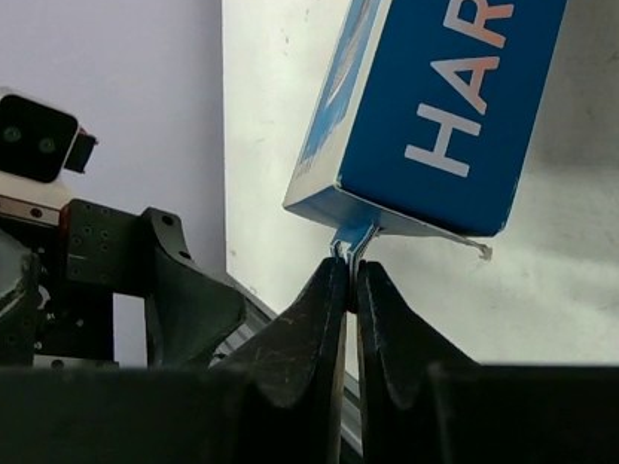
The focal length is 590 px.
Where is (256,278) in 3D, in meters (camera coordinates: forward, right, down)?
(0.576, -0.050, 0.044)

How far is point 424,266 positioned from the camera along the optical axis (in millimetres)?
305

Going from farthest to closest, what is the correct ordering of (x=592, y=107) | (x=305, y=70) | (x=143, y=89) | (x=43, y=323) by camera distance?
(x=143, y=89) → (x=305, y=70) → (x=43, y=323) → (x=592, y=107)

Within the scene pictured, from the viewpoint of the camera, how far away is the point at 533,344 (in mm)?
236

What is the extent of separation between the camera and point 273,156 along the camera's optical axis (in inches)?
19.87

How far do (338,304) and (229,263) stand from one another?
0.554 m

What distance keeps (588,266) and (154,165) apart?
1.744ft

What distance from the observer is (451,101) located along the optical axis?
0.349 feet

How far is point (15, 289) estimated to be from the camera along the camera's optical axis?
19.6 centimetres

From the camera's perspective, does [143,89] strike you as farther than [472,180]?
Yes

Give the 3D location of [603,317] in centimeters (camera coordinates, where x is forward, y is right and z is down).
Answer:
(20.2, 10.4, 3.0)

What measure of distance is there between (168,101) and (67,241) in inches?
14.86

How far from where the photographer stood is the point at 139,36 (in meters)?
0.624

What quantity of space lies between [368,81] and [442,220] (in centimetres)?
2.9

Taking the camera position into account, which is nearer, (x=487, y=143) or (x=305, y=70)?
(x=487, y=143)

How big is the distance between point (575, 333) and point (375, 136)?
0.493ft

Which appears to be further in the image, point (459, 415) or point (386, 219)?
point (386, 219)

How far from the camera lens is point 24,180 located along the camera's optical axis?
31.6 cm

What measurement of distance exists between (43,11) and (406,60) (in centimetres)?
58.7

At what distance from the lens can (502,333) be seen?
25.3 centimetres

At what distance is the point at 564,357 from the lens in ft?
0.724

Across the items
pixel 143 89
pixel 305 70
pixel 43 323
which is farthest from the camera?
pixel 143 89

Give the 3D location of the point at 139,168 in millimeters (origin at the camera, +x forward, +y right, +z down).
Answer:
(649, -184, -70)
